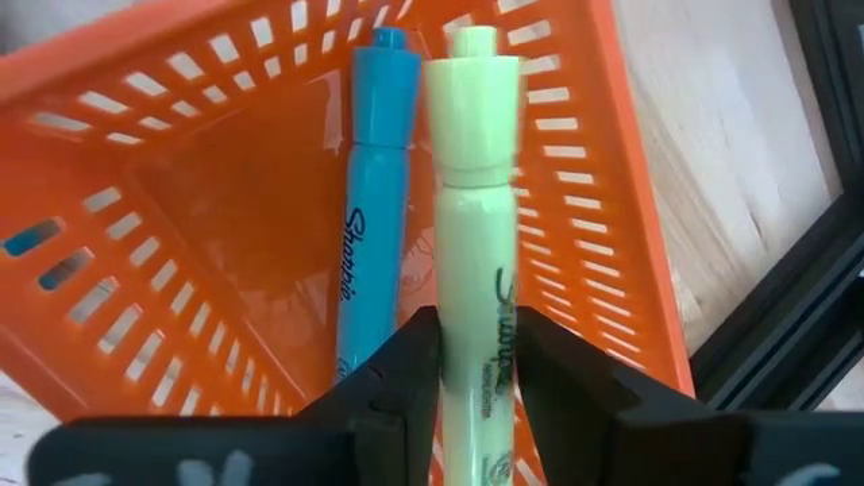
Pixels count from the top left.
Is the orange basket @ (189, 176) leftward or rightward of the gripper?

Left.

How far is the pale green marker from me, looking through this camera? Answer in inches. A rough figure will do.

3 in.

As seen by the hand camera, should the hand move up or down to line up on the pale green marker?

Up.

